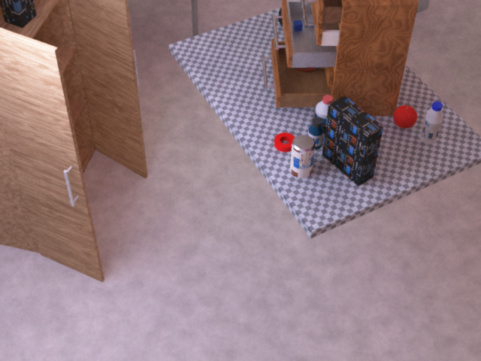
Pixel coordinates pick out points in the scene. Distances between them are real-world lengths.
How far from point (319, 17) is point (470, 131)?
2.046ft

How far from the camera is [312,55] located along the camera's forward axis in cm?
238.8

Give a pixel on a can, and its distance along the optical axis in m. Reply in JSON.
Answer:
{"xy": [302, 156], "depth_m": 2.295}

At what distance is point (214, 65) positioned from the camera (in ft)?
8.858

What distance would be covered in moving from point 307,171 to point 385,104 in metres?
0.369

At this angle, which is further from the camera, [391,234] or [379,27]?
[391,234]

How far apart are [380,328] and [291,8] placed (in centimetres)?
114.6

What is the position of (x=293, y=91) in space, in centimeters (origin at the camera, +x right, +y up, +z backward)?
(17.1, 28.7, -258.9)

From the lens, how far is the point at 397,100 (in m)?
2.597

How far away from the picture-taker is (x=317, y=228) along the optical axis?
224.6 centimetres

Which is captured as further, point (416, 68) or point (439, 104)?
point (416, 68)

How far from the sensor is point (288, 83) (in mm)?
2615

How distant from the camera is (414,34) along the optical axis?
391.2 centimetres

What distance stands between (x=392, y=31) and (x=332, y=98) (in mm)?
264

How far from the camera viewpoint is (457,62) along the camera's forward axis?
3.781m

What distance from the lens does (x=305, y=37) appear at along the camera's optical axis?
8.239 ft

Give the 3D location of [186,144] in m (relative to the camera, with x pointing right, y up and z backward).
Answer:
(-0.231, 0.151, -3.403)

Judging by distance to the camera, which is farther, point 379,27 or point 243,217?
point 243,217
